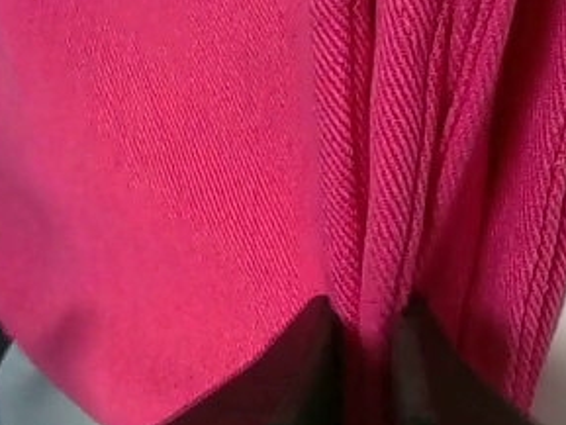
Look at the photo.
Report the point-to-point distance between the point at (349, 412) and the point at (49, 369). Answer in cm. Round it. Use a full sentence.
The point at (349, 412) and the point at (49, 369) sit about 14 centimeters from each other.
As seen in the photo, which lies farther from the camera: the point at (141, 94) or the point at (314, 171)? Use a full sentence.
Depth comparison of the point at (141, 94) and the point at (314, 171): the farther is the point at (141, 94).
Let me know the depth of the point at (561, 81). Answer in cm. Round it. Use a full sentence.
The camera is separated from the point at (561, 81) by 12 centimeters.
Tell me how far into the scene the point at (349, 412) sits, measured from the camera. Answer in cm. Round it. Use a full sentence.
The camera is separated from the point at (349, 412) by 14 centimeters.
